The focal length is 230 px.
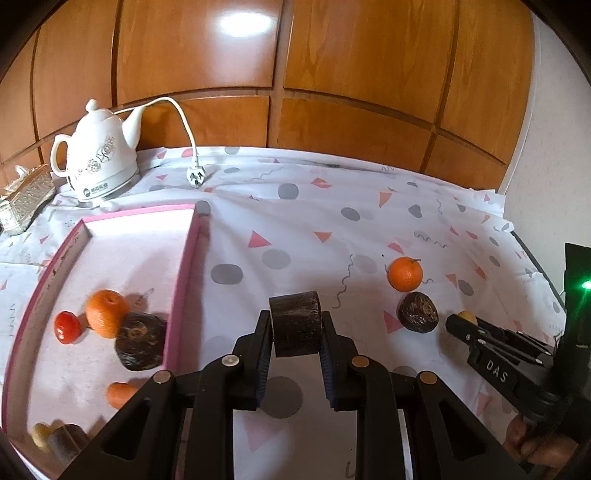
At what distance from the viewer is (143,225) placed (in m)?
0.236

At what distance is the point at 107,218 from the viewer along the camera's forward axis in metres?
0.219

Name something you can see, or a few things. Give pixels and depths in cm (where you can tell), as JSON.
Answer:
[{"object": "dark round fruit", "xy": [140, 345], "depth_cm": 11.5}, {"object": "patterned box", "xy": [26, 198]}, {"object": "white kettle", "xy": [98, 155]}, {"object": "small red fruit", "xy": [67, 327]}, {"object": "pink tray", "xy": [184, 270], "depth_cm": 18.1}]

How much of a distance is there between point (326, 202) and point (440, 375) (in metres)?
0.280

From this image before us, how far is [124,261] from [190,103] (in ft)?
1.169

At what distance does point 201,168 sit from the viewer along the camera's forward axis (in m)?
0.336

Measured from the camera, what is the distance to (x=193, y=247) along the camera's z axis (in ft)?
0.723

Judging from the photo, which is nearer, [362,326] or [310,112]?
[362,326]

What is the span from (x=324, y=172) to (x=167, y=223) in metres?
0.307

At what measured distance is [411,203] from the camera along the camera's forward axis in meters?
0.360

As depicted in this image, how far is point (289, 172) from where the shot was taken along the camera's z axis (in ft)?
1.300

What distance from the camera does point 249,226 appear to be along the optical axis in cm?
26.7

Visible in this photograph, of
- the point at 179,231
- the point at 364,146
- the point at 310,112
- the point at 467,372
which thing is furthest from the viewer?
the point at 364,146

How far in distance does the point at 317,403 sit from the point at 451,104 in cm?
63.8

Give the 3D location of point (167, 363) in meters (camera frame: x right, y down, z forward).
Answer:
(-0.076, 0.064, 0.112)

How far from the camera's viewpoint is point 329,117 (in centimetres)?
40.4

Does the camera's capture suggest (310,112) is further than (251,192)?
Yes

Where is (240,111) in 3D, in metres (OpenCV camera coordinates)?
(-0.107, -0.295, 0.383)
